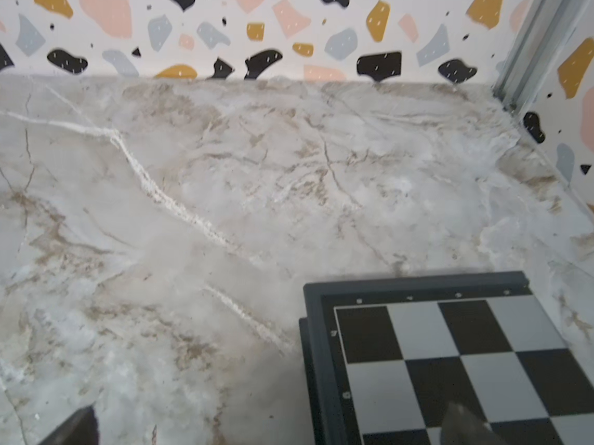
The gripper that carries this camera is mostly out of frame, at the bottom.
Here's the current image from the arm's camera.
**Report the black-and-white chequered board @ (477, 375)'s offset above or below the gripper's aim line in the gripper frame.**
3.8 cm down

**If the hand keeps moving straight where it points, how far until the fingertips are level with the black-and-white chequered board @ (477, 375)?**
5.2 cm

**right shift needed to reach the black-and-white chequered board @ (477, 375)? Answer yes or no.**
yes

